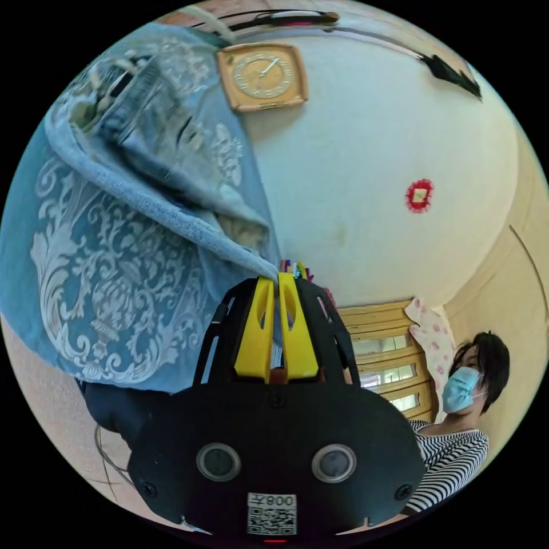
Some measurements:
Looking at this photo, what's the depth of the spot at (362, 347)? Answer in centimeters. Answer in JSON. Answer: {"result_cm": 156.1}
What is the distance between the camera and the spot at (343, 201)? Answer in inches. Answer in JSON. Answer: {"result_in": 33.6}
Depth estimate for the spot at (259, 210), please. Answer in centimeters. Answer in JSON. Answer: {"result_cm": 75.0}
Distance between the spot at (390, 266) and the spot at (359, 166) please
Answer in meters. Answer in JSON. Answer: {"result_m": 0.923}
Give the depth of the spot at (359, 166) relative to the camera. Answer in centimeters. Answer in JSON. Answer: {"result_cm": 67.6}
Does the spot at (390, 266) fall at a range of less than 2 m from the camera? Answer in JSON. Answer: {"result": true}
